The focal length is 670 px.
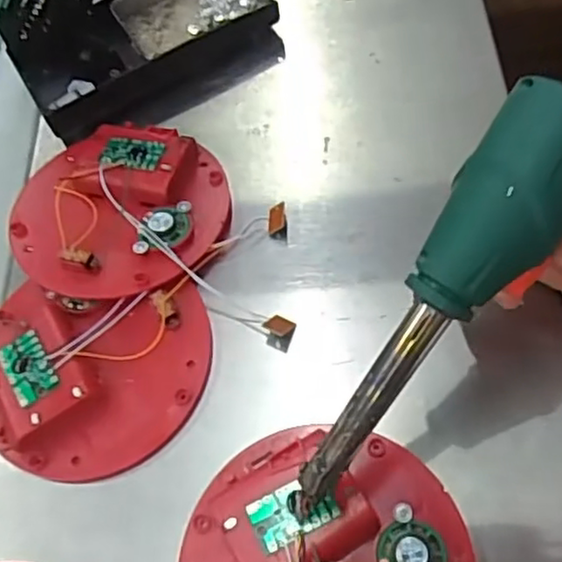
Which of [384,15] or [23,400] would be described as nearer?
[23,400]

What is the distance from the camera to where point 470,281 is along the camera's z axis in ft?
0.741

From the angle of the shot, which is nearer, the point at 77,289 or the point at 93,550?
the point at 93,550

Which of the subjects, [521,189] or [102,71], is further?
[102,71]

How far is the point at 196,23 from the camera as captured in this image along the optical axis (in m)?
0.439

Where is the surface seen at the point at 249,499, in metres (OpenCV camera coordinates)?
(-0.013, 0.092, 0.285)

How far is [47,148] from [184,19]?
0.128 m

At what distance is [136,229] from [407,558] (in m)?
0.208

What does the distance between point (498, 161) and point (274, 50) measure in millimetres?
264

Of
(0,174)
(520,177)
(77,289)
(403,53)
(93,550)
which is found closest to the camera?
(520,177)

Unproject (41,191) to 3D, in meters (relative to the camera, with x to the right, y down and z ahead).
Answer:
(-0.142, -0.053, 0.395)

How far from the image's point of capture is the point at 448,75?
1.410ft

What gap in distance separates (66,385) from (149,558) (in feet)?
0.292

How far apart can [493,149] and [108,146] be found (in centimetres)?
23.9

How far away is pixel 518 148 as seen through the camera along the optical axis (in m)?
0.218

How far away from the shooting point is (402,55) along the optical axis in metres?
0.426

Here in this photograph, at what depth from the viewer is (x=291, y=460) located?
0.291 meters

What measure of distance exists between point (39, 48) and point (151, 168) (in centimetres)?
12.1

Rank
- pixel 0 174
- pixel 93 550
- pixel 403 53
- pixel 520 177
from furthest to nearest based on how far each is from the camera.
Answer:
1. pixel 0 174
2. pixel 403 53
3. pixel 93 550
4. pixel 520 177

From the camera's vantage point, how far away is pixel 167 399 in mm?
329

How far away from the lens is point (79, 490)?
322 millimetres

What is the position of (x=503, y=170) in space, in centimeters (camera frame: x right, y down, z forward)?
(7.4, -3.7, 21.9)

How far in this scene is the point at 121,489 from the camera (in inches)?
12.51
